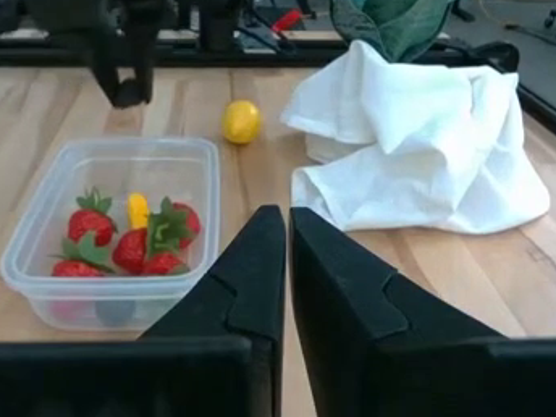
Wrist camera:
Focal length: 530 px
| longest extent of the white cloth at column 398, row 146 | 17.8 cm |
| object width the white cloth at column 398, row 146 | 12.5 cm |
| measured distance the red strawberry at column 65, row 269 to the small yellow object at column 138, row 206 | 8.0 cm |
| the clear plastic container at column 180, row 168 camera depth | 42.2 cm |
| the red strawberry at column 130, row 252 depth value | 32.5 cm |
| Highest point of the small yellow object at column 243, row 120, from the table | 3.4 cm |
